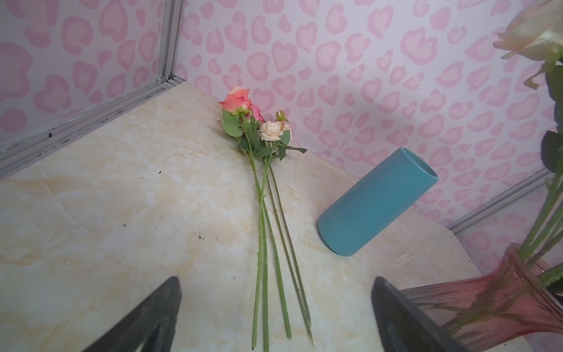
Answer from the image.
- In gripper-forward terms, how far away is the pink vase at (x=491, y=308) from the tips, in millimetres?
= 83
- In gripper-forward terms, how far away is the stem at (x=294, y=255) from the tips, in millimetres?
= 192
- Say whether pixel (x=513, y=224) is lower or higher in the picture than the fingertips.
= Higher
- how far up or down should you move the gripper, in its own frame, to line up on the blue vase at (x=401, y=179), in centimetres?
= 5.1 down
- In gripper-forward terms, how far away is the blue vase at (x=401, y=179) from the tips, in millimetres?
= 203
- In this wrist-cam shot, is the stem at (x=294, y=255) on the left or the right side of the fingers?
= right
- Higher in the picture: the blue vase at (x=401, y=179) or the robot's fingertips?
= The blue vase at (x=401, y=179)
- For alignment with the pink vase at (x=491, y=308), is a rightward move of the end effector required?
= Yes
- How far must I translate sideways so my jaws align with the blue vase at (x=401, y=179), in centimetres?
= 19.9 to the right
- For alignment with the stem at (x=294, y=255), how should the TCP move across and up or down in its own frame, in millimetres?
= 39 to the right, then 189 down
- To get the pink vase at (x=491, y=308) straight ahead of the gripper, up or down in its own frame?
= down
